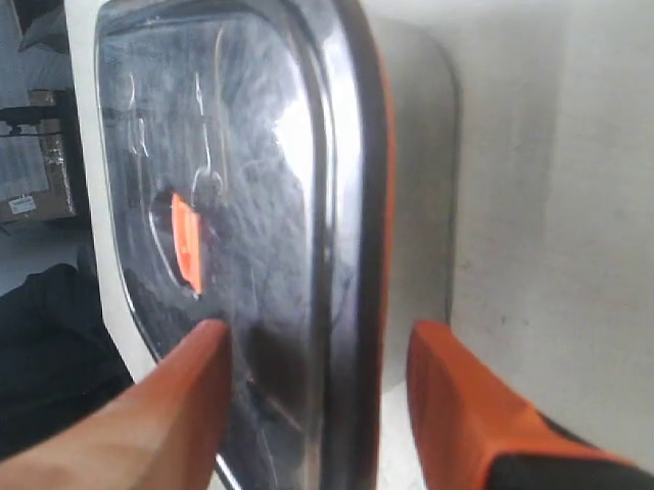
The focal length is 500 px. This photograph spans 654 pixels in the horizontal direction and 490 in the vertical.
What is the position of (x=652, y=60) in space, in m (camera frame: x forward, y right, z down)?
(0.115, 0.074, -0.037)

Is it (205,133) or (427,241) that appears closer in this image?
(205,133)

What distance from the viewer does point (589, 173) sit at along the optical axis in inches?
5.13

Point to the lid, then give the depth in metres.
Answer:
(255, 153), 0.114 metres

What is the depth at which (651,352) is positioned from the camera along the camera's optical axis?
123 millimetres

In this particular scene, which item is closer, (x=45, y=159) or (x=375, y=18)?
(x=375, y=18)

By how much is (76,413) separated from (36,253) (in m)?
1.299

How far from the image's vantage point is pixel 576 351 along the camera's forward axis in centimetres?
14.0

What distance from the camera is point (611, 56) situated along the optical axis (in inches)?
4.81

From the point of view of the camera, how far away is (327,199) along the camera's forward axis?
0.094 metres

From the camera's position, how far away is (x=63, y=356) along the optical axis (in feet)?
3.569

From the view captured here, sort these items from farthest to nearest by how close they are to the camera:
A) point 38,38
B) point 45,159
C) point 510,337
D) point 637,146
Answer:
point 45,159 → point 38,38 → point 510,337 → point 637,146

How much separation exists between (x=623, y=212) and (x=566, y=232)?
16mm

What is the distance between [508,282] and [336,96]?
9.5cm

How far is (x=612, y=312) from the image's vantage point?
130mm

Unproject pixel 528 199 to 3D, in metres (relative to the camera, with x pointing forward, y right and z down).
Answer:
(0.146, 0.058, -0.007)

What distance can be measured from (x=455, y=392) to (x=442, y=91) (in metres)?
0.108

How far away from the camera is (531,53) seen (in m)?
0.140
